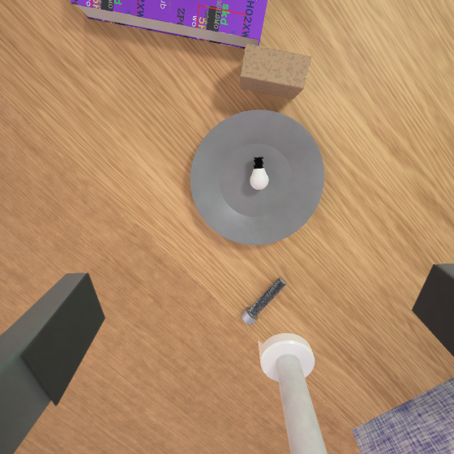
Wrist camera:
1. Shift the hand to face the box at 273,71: how much over and up or down?
right 40 mm; up 83 mm
2. Work out how far the gripper fingertips are from the bulb at 259,175.
242 mm
3. Which lies nearer to the arm's fingertips, the bolt at 262,301 or the plate at 234,169?
the plate
4. How far must the arm move sideways so the gripper is aligned with the surface at 432,152?
right 259 mm
5. which direction should the robot hand go, and how much, to face the surface at 311,125 straight on
right 101 mm; up 29 mm
